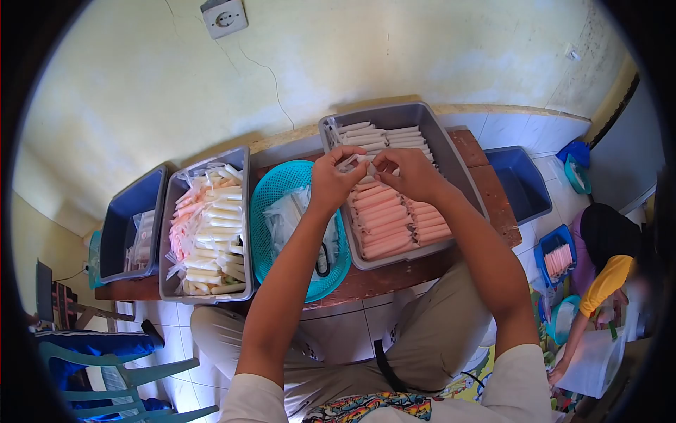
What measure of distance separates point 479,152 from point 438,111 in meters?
0.189

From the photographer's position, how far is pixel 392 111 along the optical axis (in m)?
0.514

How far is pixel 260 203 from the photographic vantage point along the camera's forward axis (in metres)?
0.498

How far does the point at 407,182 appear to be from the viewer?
345 mm

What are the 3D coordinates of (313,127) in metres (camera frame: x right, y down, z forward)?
(-0.083, -0.276, 0.604)

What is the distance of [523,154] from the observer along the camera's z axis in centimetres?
76.6

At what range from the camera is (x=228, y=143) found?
58.1 cm

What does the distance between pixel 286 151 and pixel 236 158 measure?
0.162 m

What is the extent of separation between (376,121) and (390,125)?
1.75 inches

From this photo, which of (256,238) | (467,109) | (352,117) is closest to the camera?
(256,238)

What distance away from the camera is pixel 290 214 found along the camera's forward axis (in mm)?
521

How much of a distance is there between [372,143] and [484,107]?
0.507 metres

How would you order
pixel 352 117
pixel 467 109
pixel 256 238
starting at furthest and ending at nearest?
pixel 467 109 → pixel 352 117 → pixel 256 238

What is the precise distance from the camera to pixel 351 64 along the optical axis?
1.426 ft

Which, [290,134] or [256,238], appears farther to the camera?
[290,134]

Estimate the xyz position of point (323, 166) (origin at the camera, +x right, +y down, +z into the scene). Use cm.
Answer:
(-2.9, -9.1, 35.8)

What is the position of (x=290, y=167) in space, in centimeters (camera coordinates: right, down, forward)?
(-12.3, -12.8, 51.0)

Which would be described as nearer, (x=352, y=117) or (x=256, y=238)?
(x=256, y=238)

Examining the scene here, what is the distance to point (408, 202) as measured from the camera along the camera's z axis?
513 millimetres

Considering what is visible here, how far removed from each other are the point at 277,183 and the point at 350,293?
321 mm

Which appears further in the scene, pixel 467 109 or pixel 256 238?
pixel 467 109

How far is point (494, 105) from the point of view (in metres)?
0.585

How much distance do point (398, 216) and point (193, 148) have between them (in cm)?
64.3
